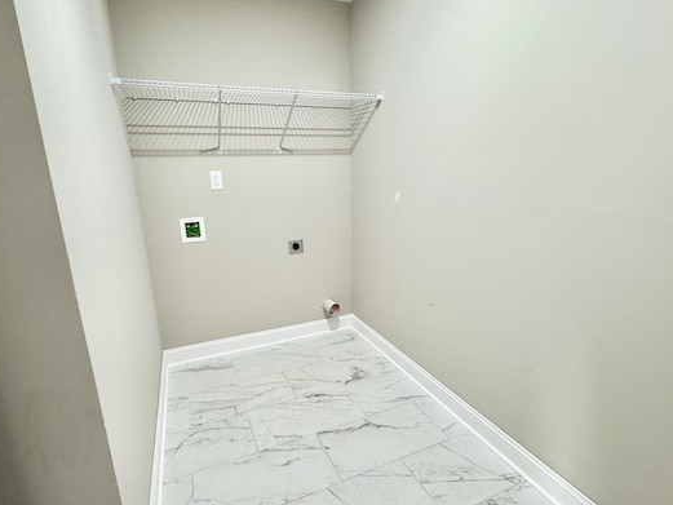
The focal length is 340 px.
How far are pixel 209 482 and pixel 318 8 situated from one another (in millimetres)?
2538

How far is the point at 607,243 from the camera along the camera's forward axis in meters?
1.07

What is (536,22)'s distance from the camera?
1.17 m

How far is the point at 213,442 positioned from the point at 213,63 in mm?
1959

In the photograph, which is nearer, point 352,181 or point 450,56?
point 450,56

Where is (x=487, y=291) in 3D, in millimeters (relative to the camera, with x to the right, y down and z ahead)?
(633, 166, 1475)

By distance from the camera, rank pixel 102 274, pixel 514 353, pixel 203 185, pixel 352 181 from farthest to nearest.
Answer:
pixel 352 181, pixel 203 185, pixel 514 353, pixel 102 274

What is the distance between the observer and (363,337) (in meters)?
2.46

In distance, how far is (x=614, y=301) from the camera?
1069 mm

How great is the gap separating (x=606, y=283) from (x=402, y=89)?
4.14ft

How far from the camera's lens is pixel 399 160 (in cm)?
188

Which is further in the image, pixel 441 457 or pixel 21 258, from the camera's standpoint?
pixel 441 457

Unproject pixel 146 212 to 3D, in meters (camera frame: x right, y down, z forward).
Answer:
(-1.09, -0.23, 1.85)

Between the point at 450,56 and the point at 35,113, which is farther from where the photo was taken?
the point at 450,56

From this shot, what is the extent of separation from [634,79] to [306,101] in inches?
62.4

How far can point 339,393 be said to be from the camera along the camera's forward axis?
185cm

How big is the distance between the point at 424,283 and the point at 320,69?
4.79 feet

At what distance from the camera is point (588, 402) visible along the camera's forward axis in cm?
116

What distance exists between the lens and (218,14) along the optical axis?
5.98 feet

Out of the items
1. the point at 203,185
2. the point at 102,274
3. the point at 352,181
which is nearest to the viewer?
the point at 102,274

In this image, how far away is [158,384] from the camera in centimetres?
170

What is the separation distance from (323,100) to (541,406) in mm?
1948

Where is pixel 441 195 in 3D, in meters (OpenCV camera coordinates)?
(0.49, -0.27, 1.64)
